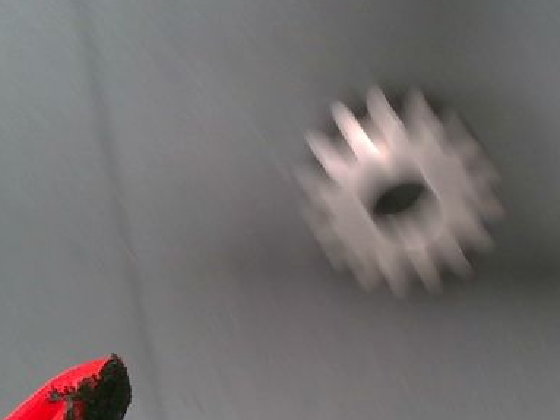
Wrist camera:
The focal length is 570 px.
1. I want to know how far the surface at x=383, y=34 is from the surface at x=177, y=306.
8.9 centimeters
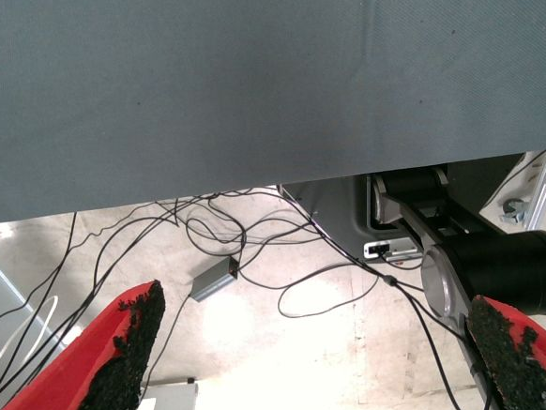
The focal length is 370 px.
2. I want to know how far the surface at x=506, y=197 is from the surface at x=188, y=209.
110.1 centimeters
